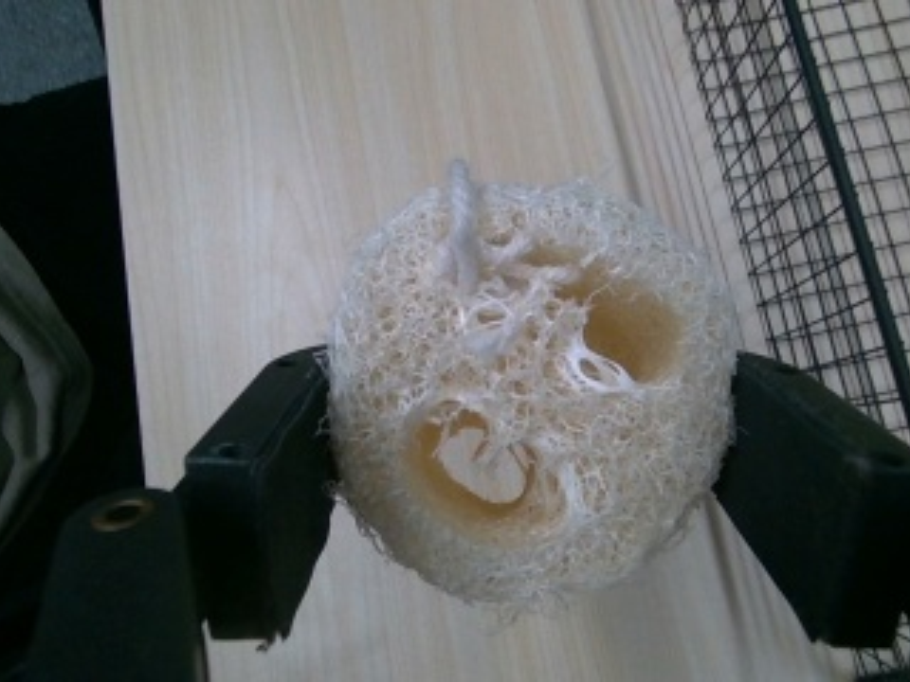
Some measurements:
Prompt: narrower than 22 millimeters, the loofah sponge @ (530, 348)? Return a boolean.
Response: false

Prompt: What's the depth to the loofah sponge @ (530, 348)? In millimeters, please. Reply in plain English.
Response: Close to 70 millimeters.

